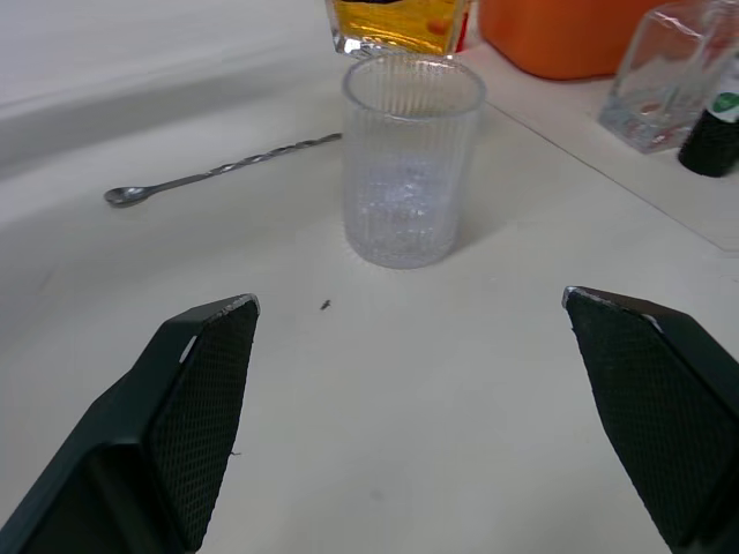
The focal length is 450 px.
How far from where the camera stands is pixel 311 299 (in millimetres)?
239

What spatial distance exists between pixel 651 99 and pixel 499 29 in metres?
0.17

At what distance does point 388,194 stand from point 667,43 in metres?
0.24

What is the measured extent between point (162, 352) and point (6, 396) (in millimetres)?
183

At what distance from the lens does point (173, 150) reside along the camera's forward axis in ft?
1.05

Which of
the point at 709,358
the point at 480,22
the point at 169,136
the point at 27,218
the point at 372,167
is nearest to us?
the point at 709,358

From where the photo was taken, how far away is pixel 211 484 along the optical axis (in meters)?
0.07

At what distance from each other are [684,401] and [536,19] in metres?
0.41

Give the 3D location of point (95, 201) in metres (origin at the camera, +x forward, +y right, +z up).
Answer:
(0.280, -0.173, 0.043)

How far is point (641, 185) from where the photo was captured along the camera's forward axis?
318 millimetres

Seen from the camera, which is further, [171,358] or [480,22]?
[480,22]

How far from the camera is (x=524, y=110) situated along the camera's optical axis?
1.257 ft

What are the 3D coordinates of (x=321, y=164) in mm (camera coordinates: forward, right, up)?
(317, -36, 74)

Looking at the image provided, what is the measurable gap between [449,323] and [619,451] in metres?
0.15

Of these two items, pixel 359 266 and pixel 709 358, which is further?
pixel 359 266

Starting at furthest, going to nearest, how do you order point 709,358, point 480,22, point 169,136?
point 480,22 > point 169,136 > point 709,358

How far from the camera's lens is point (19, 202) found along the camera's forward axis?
0.28 metres

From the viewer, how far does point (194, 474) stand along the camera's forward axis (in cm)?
6.7

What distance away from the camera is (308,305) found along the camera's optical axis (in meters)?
0.24

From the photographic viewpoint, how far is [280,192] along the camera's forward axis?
29.6 centimetres

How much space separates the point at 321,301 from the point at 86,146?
0.22 metres

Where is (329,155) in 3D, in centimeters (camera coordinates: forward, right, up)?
(32.5, -3.1, 8.2)

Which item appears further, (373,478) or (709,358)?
(373,478)
